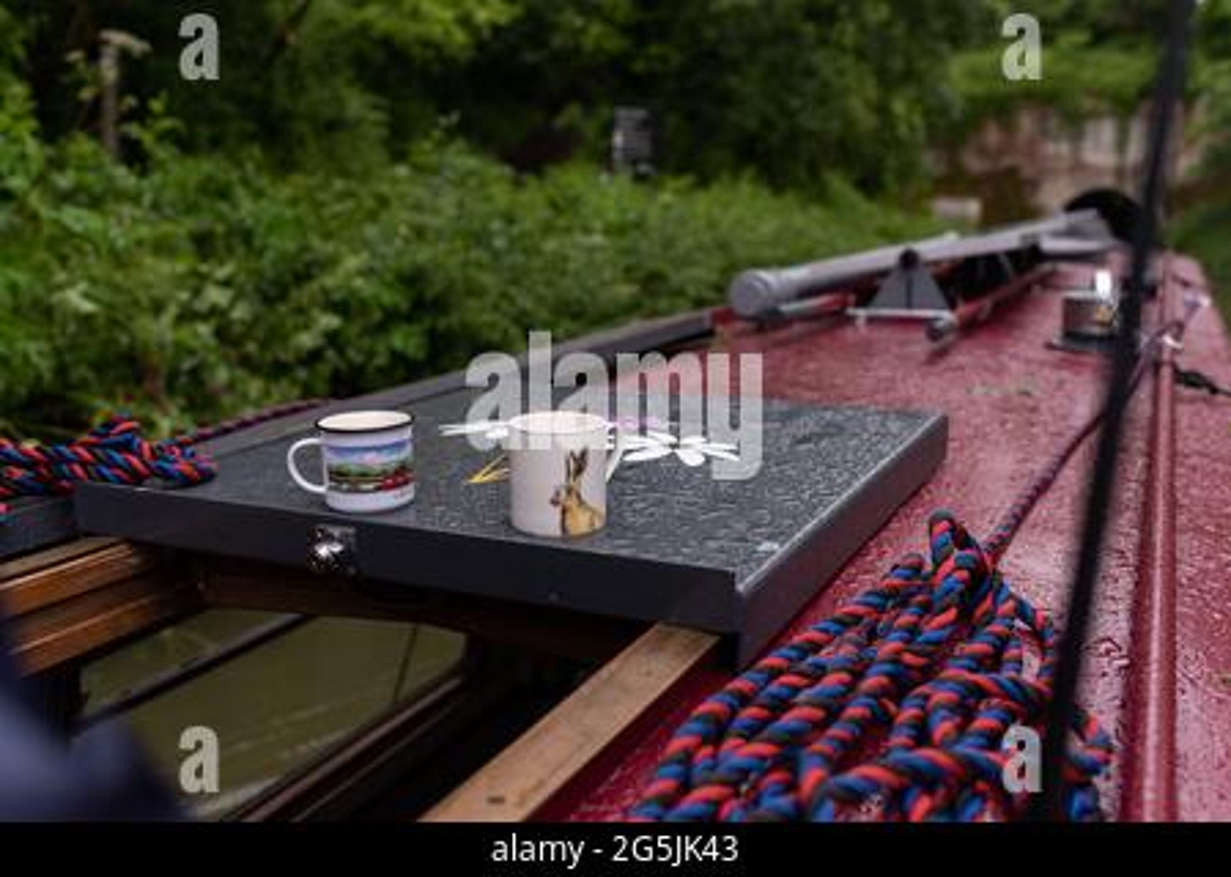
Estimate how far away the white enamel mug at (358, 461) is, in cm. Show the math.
Edges: (285, 461), (414, 461)
Real span ~ 13.1 cm
Span in the image = 414 - 285 = 129 px
Focal length ~ 1160 px
Depth = focal length * real span / span in the image = 1160 * 13.1 / 129 = 117.8 cm
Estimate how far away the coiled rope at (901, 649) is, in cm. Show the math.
Edges: (660, 755), (1112, 755)
Real span ~ 34.0 cm
Span in the image = 1112 - 660 = 452 px
Depth = focal length * real span / span in the image = 1160 * 34.0 / 452 = 87.3 cm
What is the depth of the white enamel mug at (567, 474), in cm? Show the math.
Edges: (560, 410), (560, 538)
Real span ~ 12.2 cm
Span in the image = 538 - 410 = 128 px
Depth = focal length * real span / span in the image = 1160 * 12.2 / 128 = 110.6 cm
